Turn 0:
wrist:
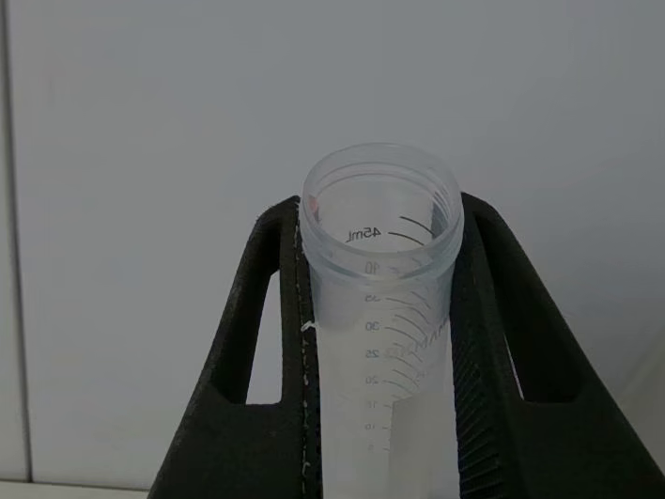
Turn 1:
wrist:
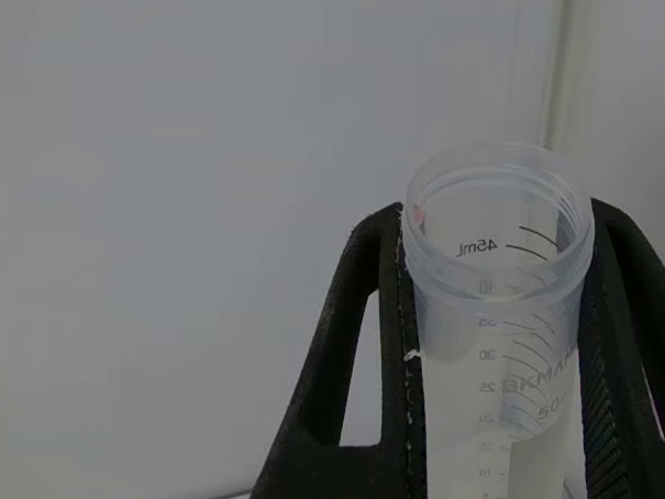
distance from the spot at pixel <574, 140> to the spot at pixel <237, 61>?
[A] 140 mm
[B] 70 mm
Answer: [A]
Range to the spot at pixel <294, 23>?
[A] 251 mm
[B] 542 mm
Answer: [A]
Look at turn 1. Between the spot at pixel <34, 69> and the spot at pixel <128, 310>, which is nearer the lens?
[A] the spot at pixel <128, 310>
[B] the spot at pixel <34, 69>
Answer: [B]
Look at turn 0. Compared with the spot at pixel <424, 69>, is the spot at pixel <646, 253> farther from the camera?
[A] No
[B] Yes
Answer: [B]
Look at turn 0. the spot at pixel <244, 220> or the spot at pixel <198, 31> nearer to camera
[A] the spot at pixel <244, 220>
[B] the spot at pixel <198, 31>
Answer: [B]
